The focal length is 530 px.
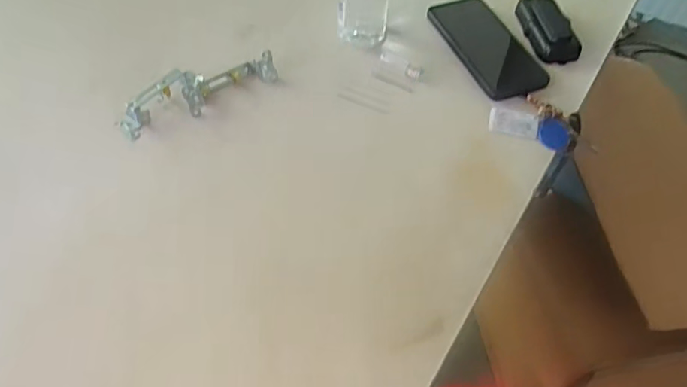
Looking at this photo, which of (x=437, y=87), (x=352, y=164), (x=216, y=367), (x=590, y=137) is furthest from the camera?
(x=590, y=137)

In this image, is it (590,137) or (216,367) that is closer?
(216,367)

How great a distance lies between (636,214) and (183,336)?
925mm

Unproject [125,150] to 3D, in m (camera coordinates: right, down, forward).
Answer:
(-0.213, -0.042, 0.514)

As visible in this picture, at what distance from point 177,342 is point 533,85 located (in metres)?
0.45

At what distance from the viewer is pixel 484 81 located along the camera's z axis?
22.81 inches

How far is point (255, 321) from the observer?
0.43 m

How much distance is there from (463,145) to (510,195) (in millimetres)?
70

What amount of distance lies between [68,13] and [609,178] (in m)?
0.98

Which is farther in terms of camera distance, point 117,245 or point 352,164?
point 352,164

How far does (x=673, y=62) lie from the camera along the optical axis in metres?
1.81

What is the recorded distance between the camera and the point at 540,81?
58.4 centimetres

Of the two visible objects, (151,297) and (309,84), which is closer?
(151,297)

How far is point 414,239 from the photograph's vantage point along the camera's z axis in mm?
475

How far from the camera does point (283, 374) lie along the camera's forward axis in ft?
1.32

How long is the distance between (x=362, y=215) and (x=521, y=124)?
0.20m

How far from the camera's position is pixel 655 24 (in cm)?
188.9

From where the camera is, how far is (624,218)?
1039 mm

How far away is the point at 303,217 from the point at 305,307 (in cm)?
8.7

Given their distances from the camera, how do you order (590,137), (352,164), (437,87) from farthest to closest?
(590,137), (437,87), (352,164)

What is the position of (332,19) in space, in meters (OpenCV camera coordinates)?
(-0.013, -0.211, 0.636)

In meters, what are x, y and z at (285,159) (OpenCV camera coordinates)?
(-0.057, -0.033, 0.514)

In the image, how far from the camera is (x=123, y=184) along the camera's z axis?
1.584 feet
